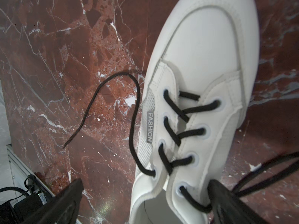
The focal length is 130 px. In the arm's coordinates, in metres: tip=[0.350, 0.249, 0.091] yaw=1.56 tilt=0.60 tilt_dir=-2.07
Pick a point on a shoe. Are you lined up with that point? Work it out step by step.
Shoe: at (201, 58)
Where the gripper would land, going straight down: (146, 179)
Error right in the picture ≈ 0.030 m
Error up in the picture ≈ 0.085 m
Picture right, in the arm's axes = (cos(yaw), sin(yaw)) = (cos(1.56), sin(1.56)) = (0.011, 1.000)
Picture up, in the arm's axes = (-sin(yaw), cos(yaw)) = (-1.000, 0.011)
Move = error right × picture right + error up × picture up = 0.030 × (0.011, 1.000) + 0.085 × (-1.000, 0.011) = (-0.085, 0.031) m
Target = tip + move = (0.350, 0.249) + (-0.085, 0.031) = (0.265, 0.280) m
Length of the move = √((-0.085)² + 0.031²) = 0.090 m
Lined up (within 0.02 m)? 0.090 ≥ 0.02, so no
